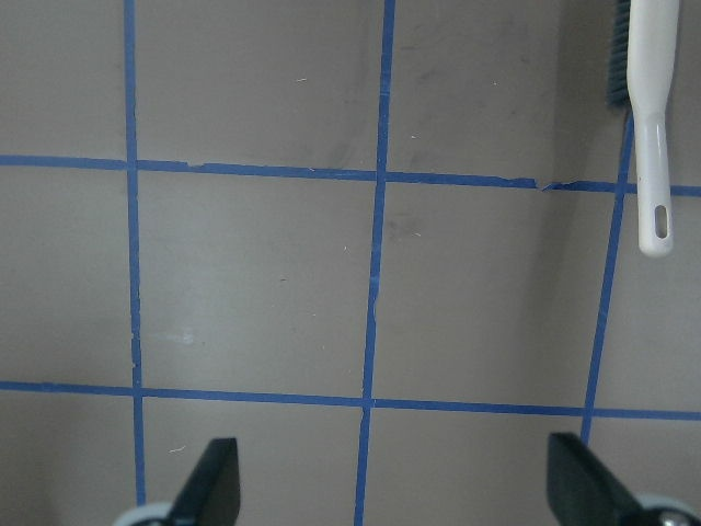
The gripper should point straight at the white brush handle at (653, 16). How far must it move in each in-plane direction? In centimetres, please.
23.5 centimeters right, 23.5 centimeters up
Along the direction of approach, how far does the white brush handle at (653, 16) lie ahead of the tips? In centimetres, please.
~28.8 centimeters
